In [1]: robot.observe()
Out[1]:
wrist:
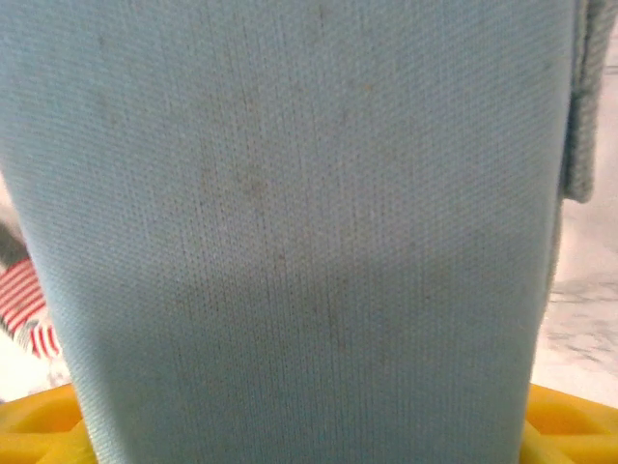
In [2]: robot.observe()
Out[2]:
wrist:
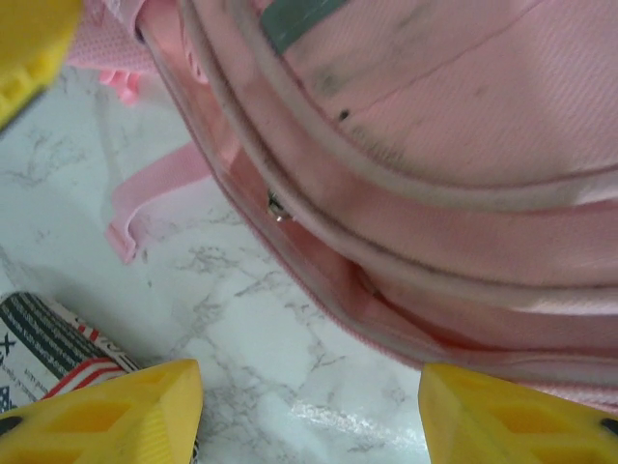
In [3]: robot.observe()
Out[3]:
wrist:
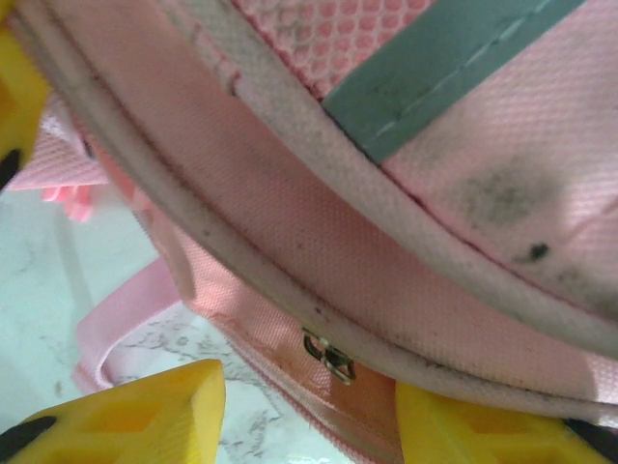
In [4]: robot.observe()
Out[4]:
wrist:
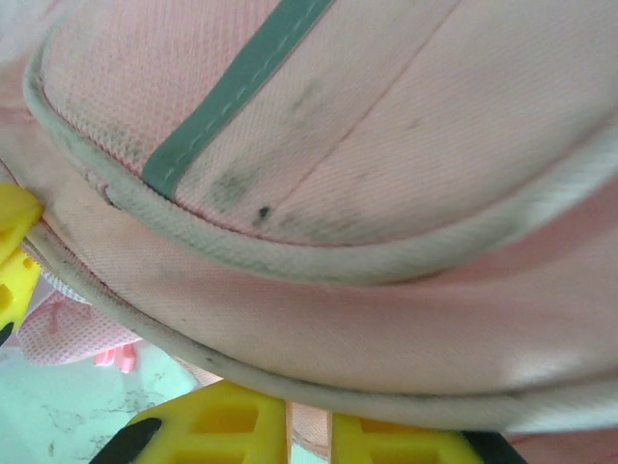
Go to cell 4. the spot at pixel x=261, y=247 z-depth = 0.07 meters.
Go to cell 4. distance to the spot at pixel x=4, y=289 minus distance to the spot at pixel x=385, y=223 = 0.05 meters.
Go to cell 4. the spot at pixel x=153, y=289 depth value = 0.09 meters.
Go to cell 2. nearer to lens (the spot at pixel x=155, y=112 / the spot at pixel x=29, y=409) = The spot at pixel x=29, y=409.
